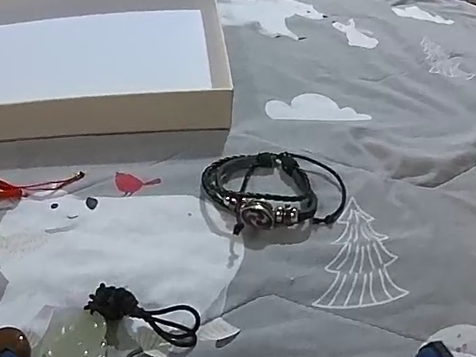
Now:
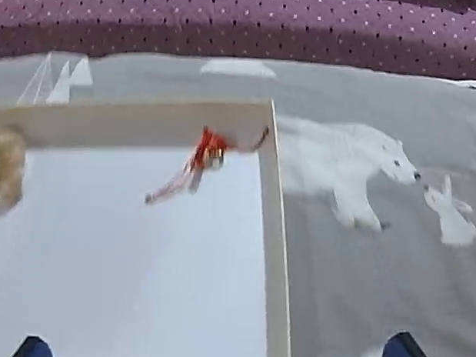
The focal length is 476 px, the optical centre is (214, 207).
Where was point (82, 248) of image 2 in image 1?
[64, 58]
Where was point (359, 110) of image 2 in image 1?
out of view
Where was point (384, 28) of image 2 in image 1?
hidden
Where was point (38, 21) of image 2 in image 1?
hidden
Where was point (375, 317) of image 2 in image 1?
[299, 78]
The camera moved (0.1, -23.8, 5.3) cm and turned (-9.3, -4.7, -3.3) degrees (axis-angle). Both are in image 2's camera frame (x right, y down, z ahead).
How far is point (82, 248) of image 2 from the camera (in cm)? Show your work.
In image 1: (64, 58)
Lens distortion: too large to triangulate
Depth by eye ≈ 33.5 cm
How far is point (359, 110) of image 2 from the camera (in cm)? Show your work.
In image 1: out of view, so can't triangulate
Depth by eye ≈ 40.6 cm
